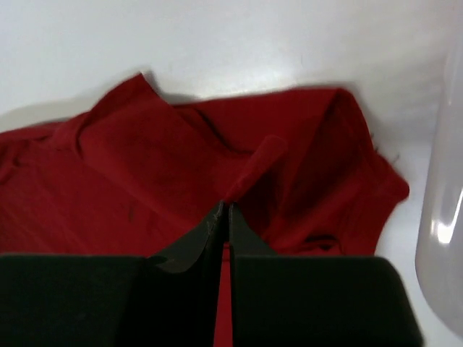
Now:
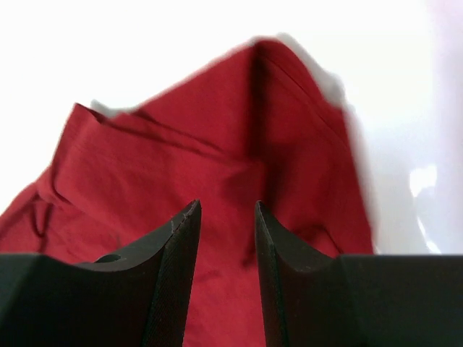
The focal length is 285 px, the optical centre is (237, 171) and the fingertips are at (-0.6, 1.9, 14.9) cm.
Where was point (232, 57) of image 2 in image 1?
[313, 91]
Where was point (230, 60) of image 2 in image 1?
[310, 93]
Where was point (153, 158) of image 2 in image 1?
[195, 152]
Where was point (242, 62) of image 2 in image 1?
[321, 99]
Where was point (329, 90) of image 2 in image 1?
[381, 143]
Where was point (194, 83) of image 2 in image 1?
[269, 99]
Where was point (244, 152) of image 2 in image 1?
[298, 173]
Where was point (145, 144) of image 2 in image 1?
[195, 138]
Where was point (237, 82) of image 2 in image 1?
[312, 113]
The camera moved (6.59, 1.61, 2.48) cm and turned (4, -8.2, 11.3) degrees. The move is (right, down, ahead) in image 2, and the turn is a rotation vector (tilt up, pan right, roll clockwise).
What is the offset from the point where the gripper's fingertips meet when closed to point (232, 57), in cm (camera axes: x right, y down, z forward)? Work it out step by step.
Same point in image 1: (313, 91)
Lens distortion: small
Without the rotation = (313, 91) rotated by (-4, 8.2, -11.3) degrees = (340, 91)
Disparity in x = 340 − 232 = 108 px
Pixels from centre = 340 − 237 = 103 px
Depth = (focal length × move right − pixels from centre × move ahead) ÷ disparity = (285 × 6.59 − 103 × 2.48) ÷ 108 = (1878.15 − 255.44) ÷ 108 = 1622.71 ÷ 108 = 15.0 cm
Right of the camera = (x − centre x) × depth ÷ focal length = (232 − 237) × 15.0 ÷ 285 = -0.3 cm
Down from the camera = (y − centre y) × depth ÷ focal length = (57 − 171) × 15.0 ÷ 285 = -6.0 cm
Offset = (right, down, depth) − fingertips = (-0.3, -6.0, 15.0) − (-0.6, 1.9, 14.9) = (0.3, -7.9, 0.1) cm
If I closed now, would that point be between the fingertips? no
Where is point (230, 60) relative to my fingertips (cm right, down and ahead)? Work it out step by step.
Same point in image 1: (310, 93)
Lens distortion: small
Without the rotation = (310, 93) rotated by (-4, 8.2, -11.3) degrees = (338, 94)
Disparity in x = 338 − 230 = 108 px
Pixels from centre = 338 − 237 = 101 px
Depth = (focal length × move right − pixels from centre × move ahead) ÷ disparity = (285 × 6.59 − 101 × 2.48) ÷ 108 = (1878.15 − 250.48) ÷ 108 = 1627.67 ÷ 108 = 15.1 cm
Right of the camera = (x − centre x) × depth ÷ focal length = (230 − 237) × 15.1 ÷ 285 = -0.4 cm
Down from the camera = (y − centre y) × depth ÷ focal length = (60 − 171) × 15.1 ÷ 285 = -5.9 cm
Offset = (right, down, depth) − fingertips = (-0.4, -5.9, 15.1) − (-0.6, 1.9, 14.9) = (0.2, -7.8, 0.2) cm
If I closed now, would that point be between the fingertips? no
